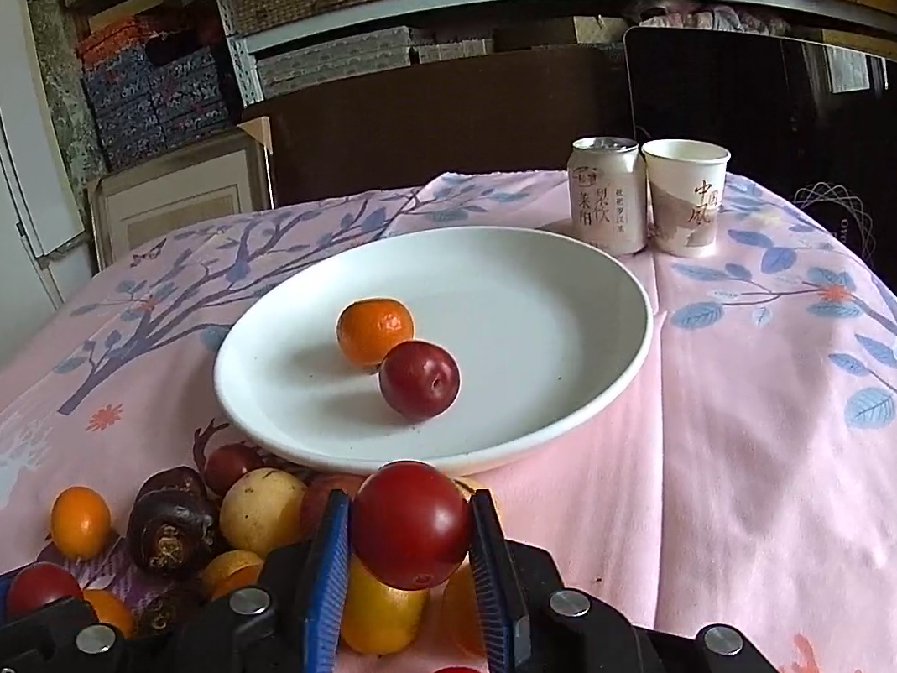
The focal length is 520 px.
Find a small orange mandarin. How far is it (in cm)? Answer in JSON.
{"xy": [375, 330], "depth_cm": 28.7}
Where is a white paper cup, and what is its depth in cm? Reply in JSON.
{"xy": [685, 198], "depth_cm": 33.4}
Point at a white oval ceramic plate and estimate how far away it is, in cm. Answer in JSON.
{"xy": [576, 307], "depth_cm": 31.7}
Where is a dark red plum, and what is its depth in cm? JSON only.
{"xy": [419, 380], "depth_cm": 24.4}
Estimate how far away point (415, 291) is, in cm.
37.8
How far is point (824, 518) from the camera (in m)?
0.160
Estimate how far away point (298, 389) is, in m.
0.304
